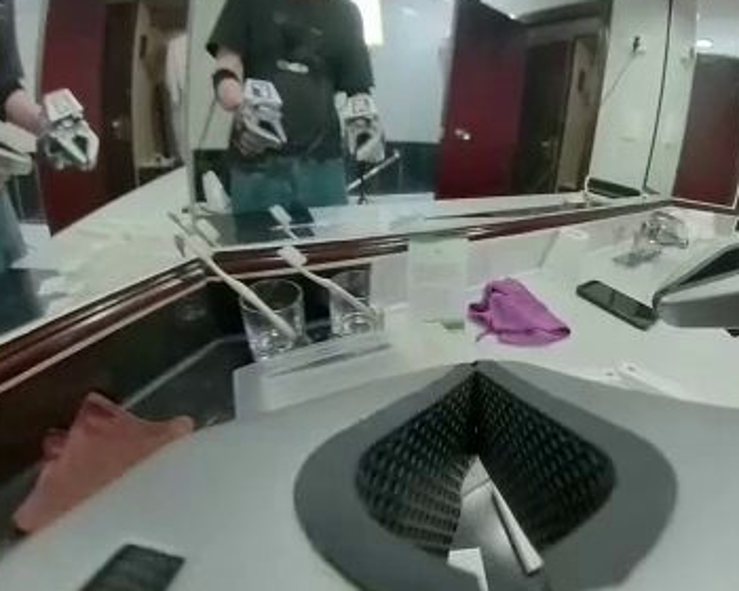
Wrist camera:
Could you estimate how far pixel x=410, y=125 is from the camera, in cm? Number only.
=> 225.9
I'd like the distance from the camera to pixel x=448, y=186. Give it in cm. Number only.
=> 186.4
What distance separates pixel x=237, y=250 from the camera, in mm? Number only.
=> 428
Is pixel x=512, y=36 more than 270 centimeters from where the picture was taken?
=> No
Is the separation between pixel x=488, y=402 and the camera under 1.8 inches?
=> No
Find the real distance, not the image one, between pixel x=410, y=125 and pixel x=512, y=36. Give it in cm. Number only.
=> 104.2
